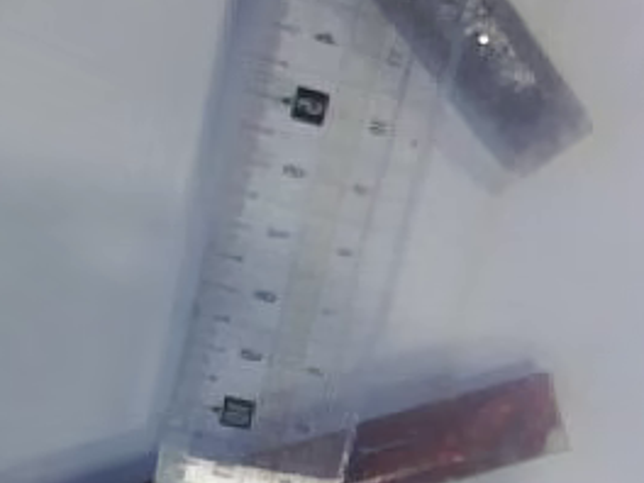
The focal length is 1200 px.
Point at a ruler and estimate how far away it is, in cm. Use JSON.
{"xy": [325, 110], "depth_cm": 18.9}
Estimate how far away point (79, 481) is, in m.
0.21
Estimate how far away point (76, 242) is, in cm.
19.8
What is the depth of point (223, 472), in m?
0.20
